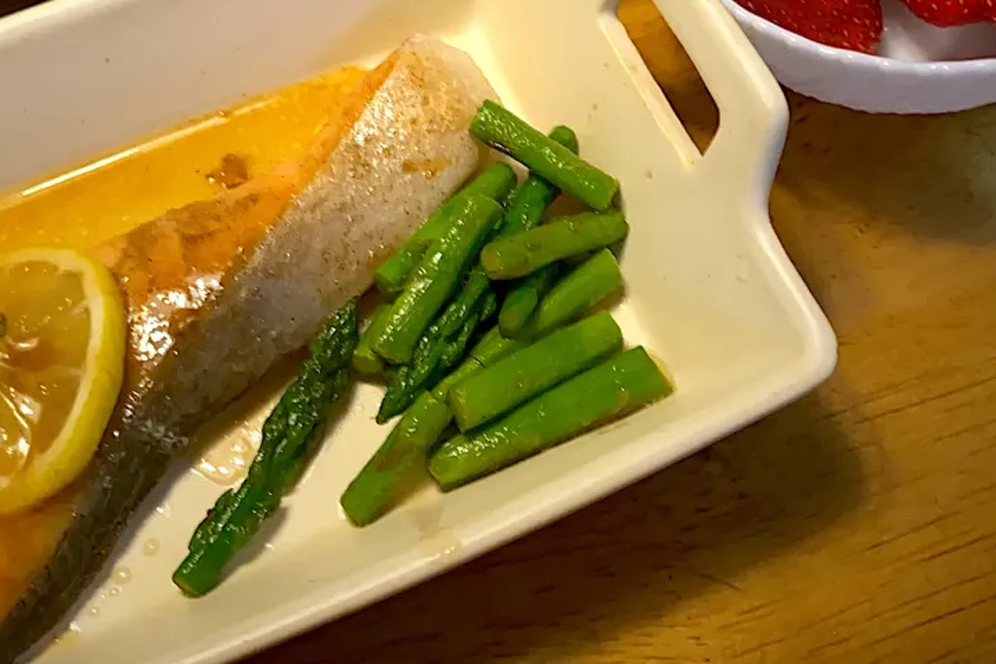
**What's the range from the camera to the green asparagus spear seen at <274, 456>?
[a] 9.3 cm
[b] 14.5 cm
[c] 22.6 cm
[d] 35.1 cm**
d

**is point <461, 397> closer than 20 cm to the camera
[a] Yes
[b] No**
b

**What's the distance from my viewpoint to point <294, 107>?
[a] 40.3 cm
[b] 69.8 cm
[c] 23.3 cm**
a

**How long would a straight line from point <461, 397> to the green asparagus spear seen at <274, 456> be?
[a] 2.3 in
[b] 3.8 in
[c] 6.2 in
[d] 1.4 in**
d

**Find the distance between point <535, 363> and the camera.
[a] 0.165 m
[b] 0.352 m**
b

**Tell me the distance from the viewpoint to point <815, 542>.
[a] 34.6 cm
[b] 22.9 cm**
a

